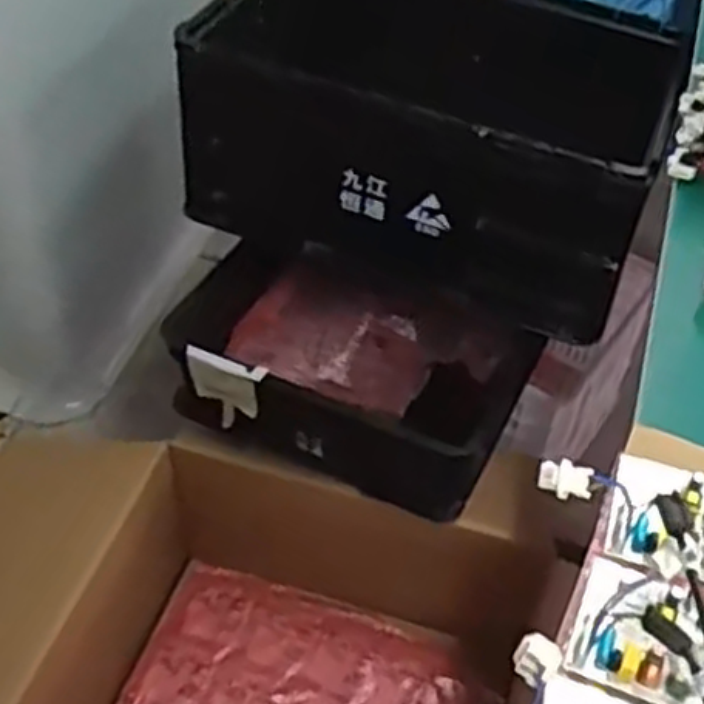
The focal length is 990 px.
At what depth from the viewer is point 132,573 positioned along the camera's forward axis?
128.4 cm

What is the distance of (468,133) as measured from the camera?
3.711 feet

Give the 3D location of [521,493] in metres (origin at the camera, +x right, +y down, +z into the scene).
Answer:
(0.225, 0.188, 1.314)

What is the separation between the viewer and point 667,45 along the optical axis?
1.377 meters

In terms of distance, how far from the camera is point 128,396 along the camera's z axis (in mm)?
1749

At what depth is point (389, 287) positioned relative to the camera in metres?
1.341

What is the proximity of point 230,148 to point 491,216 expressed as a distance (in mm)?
348

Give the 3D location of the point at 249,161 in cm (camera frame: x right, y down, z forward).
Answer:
(-13.0, -24.2, 127.0)

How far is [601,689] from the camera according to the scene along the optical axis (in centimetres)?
61.8

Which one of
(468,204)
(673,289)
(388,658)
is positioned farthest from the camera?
(388,658)

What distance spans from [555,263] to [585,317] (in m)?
0.094

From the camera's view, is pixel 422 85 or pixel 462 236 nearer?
pixel 462 236

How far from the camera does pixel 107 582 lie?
4.011ft

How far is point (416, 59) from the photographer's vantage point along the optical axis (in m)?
1.436

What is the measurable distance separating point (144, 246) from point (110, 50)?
0.369 metres

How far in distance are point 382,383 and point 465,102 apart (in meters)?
0.439

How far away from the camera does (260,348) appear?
53.19 inches

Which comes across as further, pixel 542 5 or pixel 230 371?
pixel 542 5

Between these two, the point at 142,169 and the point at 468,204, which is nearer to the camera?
the point at 468,204

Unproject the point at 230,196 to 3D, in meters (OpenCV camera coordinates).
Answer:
(-0.160, -0.206, 1.332)

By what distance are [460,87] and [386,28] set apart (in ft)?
0.452

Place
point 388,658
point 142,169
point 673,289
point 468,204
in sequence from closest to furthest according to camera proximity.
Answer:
point 673,289, point 468,204, point 388,658, point 142,169

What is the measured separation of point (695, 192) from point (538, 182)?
22.8 cm
